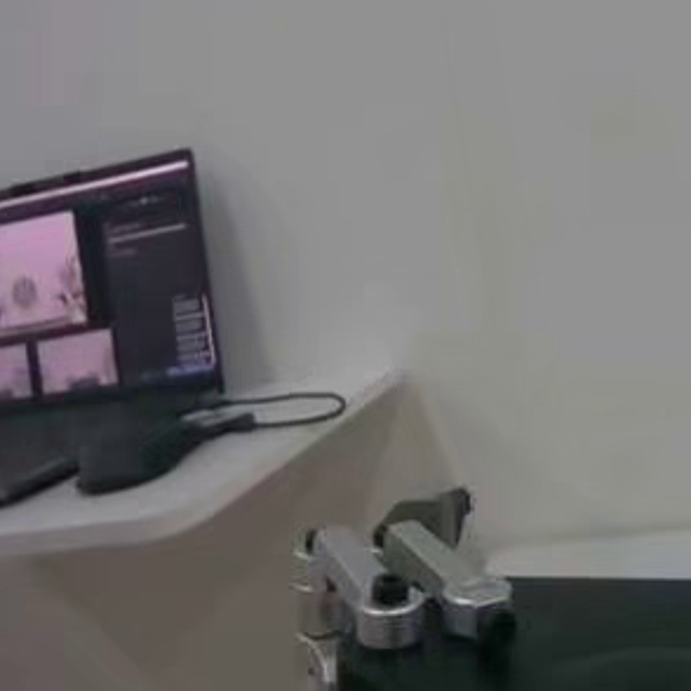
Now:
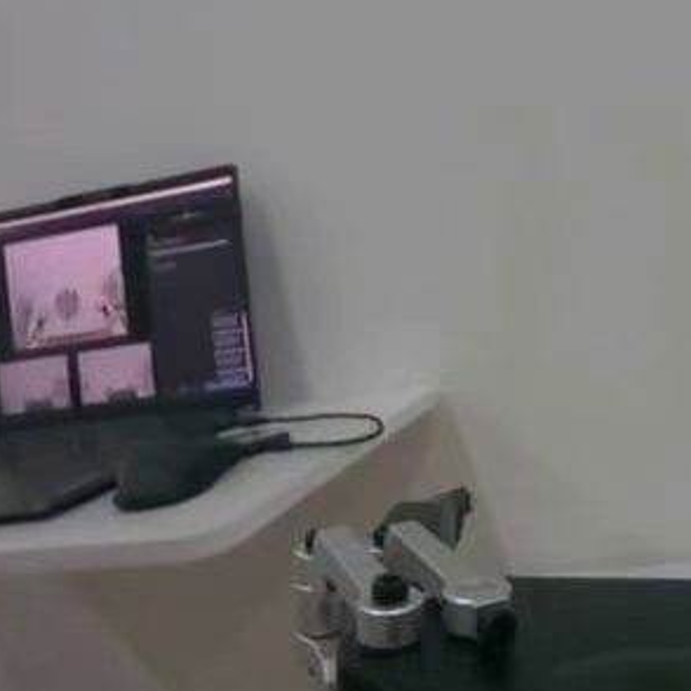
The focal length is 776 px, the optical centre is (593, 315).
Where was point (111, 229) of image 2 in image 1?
[66, 216]
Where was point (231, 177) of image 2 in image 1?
[187, 161]
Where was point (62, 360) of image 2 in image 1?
[21, 350]
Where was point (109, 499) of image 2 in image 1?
[72, 484]
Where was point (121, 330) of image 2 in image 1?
[80, 317]
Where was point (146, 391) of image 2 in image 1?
[108, 378]
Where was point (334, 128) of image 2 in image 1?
[290, 109]
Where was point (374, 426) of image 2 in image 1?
[337, 404]
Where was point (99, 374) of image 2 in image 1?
[60, 363]
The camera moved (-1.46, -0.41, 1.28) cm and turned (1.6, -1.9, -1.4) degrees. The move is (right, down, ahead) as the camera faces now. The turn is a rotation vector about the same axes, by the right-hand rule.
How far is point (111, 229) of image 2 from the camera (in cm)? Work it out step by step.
Same point in image 1: (66, 216)
Lens distortion: small
Corrected for the turn = (66, 216) rotated by (-1.6, 1.9, 1.4) degrees = (107, 228)
Disparity in x = 107 - 111 = -4 px, too small to triangulate
Depth by eye: about 82.3 cm
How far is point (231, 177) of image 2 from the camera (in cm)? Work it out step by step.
Same point in image 1: (187, 161)
Lens distortion: small
Corrected for the turn = (187, 161) rotated by (-1.6, 1.9, 1.4) degrees = (225, 176)
Disparity in x = 225 - 231 = -6 px, too small to triangulate
Depth by eye: about 79.2 cm
